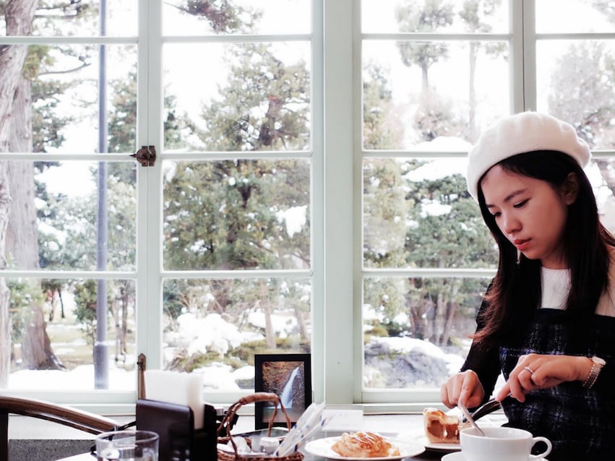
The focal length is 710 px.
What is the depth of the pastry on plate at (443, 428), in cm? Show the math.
Endpoints: (423, 422), (460, 422)
True size ≈ 7.7 cm
Size in the image = 460 − 423 = 37 px
Distance = focal length × true size ÷ size in the image = 710 × 7.7 ÷ 37 = 147.8 cm
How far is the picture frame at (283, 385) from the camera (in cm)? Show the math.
Endpoints: (265, 353), (265, 428)
True size ≈ 22.6 cm
Size in the image = 428 − 353 = 75 px
Distance = focal length × true size ÷ size in the image = 710 × 22.6 ÷ 75 = 213.9 cm
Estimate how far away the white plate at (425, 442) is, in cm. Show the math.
Endpoints: (398, 437), (459, 450)
True size ≈ 12.9 cm
Size in the image = √((459 − 398)² + (450 − 437)²) = 62 px
Distance = focal length × true size ÷ size in the image = 710 × 12.9 ÷ 62 = 147.7 cm
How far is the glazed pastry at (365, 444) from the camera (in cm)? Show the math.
Endpoints: (331, 448), (397, 448)
True size ≈ 12.6 cm
Size in the image = 397 − 331 = 66 px
Distance = focal length × true size ÷ size in the image = 710 × 12.6 ÷ 66 = 135.5 cm
